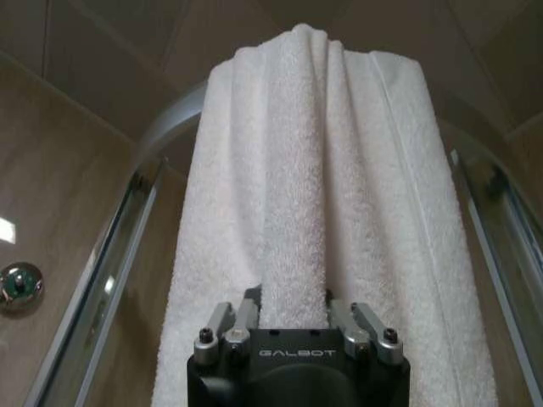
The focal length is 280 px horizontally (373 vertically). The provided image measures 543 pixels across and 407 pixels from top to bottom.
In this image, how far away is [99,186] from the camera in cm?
84.9

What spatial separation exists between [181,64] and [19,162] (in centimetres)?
47.6

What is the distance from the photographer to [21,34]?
2.558 ft

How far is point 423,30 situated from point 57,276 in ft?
3.40

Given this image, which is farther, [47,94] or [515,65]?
[47,94]

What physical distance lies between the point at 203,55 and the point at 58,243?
53.9cm

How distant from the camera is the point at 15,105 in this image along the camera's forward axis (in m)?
0.80

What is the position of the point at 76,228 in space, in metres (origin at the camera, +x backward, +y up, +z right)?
(-0.773, -0.034, -0.546)

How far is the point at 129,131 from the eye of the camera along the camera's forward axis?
3.024 ft

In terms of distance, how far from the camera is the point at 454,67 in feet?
2.40

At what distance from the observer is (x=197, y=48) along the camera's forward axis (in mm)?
753

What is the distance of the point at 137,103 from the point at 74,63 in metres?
0.18

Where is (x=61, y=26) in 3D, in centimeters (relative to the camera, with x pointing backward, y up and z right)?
(-75.7, 37.9, -57.5)

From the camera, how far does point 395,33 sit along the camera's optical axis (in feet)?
2.28

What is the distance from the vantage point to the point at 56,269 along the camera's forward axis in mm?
716

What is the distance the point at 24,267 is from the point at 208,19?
644mm

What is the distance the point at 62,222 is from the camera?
2.490 feet

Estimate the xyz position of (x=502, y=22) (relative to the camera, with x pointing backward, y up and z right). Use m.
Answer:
(-0.666, 0.341, 0.550)

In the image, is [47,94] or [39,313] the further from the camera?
[47,94]

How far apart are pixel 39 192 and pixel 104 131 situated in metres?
0.24
